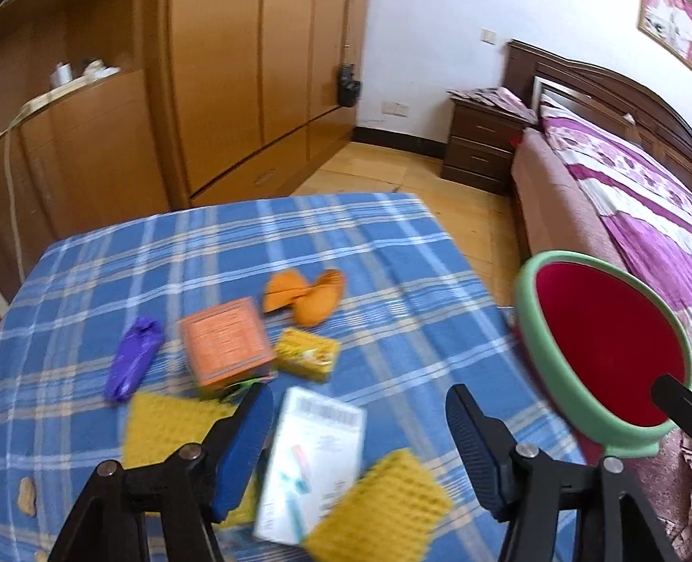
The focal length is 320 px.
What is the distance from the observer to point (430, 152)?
2010mm

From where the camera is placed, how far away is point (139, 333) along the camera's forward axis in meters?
0.201

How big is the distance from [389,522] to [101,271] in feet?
1.211

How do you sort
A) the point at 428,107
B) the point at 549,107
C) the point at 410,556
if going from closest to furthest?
the point at 410,556
the point at 549,107
the point at 428,107

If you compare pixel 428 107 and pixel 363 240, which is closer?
pixel 363 240

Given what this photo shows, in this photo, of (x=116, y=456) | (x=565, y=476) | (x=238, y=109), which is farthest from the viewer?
(x=238, y=109)

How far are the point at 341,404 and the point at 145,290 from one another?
225mm

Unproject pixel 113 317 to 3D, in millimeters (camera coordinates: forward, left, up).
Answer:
(239, 222, -29)

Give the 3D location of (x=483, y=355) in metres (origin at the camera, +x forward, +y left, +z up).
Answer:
(0.232, -0.110, -0.059)

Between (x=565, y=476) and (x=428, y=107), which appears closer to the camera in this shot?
(x=565, y=476)

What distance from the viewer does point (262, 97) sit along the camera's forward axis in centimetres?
95.3

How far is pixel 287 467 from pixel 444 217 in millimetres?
1464

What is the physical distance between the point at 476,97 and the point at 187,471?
1.947 metres

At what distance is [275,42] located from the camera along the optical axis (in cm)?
87.3

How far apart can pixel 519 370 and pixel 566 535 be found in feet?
0.466

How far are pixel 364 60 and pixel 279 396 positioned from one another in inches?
85.52

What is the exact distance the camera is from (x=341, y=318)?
0.256 meters

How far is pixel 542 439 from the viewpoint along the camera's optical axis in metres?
0.176

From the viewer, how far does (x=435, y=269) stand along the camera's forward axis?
308 mm

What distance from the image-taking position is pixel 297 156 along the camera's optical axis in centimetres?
139.5

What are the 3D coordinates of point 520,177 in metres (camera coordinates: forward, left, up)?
(1.345, -0.856, 0.536)

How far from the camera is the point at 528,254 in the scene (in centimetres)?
110.5
